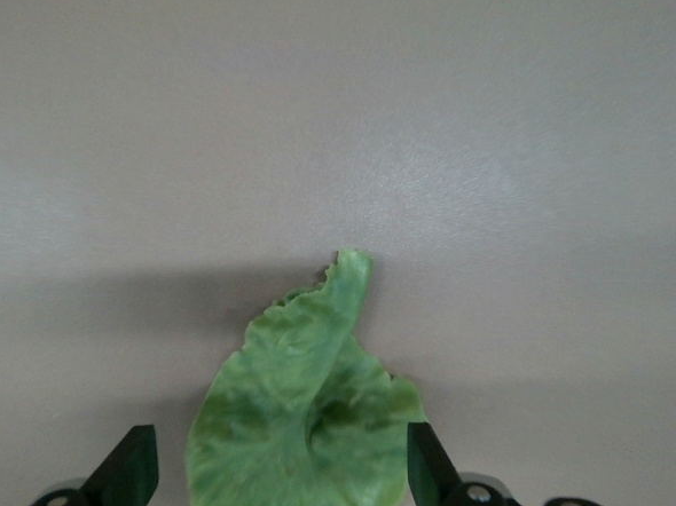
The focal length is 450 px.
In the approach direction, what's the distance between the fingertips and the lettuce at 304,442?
About 26 millimeters.
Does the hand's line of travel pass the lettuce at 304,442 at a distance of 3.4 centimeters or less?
Yes.
